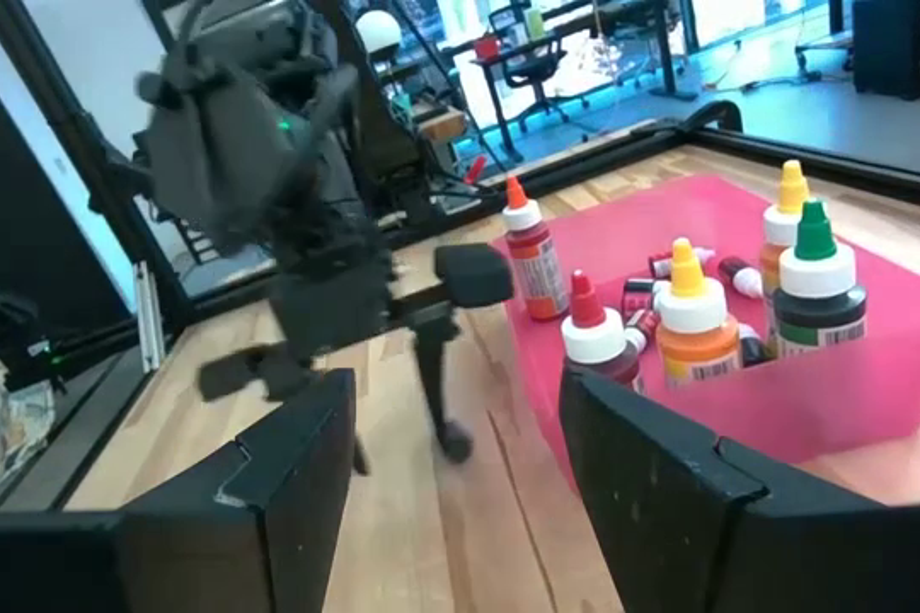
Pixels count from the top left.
Q1. how far r the fingers from the green cap seen at <815, 247>
A) 0.203 m B) 0.322 m C) 0.128 m
A1. A) 0.203 m

Q2. Measure the sideways offset of the red-filled bottle seen at <542, 286> from the jaws.
A) left: 0.087 m B) right: 0.087 m
A2. B) right: 0.087 m

Q3. Left or right: which way must the jaws travel to line up with the small vial seen at <738, 273>?
A) right B) left
A3. A) right

Q4. Distance the end effector must still advance to draw even with the small vial seen at <738, 273>?
A) 0.904 m B) 0.278 m C) 0.501 m
A4. B) 0.278 m

Q5. How much reach is still needed along the approach axis to get level with the red-filled bottle seen at <542, 286>?
A) 0.672 m B) 1.403 m C) 0.322 m D) 2.926 m
A5. C) 0.322 m

